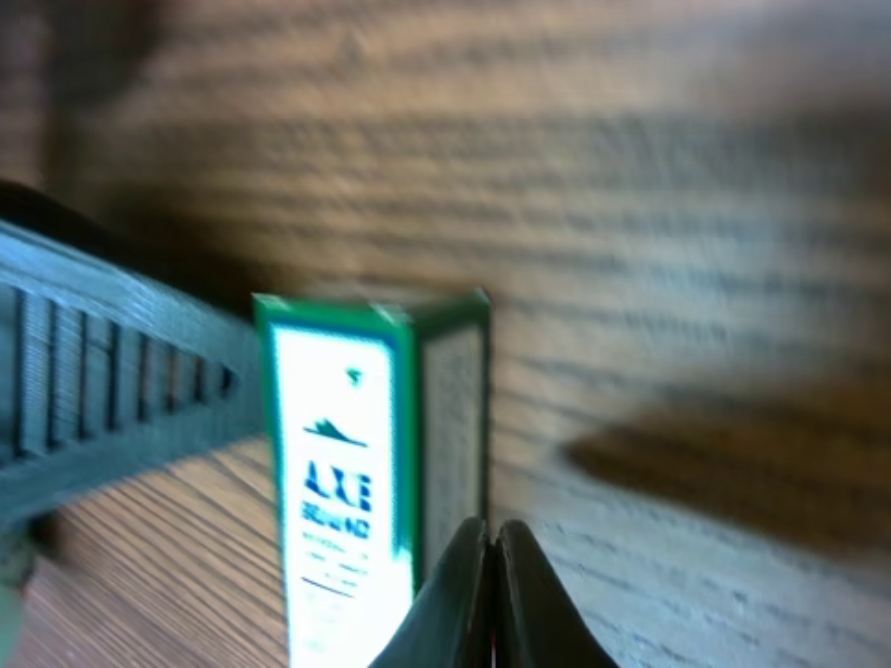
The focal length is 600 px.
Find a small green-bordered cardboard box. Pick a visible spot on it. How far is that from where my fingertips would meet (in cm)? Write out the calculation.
Where the fingertips would meet: at (489, 552), depth ≈ 9.5 cm
Small green-bordered cardboard box: at (377, 353), depth ≈ 9.0 cm
Forward = object depth − fingertip depth = 9.0 − 9.5 = -0.5 cm
Right of the fingertips ≈ -1.7 cm
Down from the fingertips ≈ -3.2 cm
Straight-line distance = √(forward² + right² + down²) = √((-0.5)² + (-1.7)² + (-3.2)²) = 3.7 cm
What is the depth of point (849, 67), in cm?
7.8
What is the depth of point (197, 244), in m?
0.144
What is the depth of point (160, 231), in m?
0.150
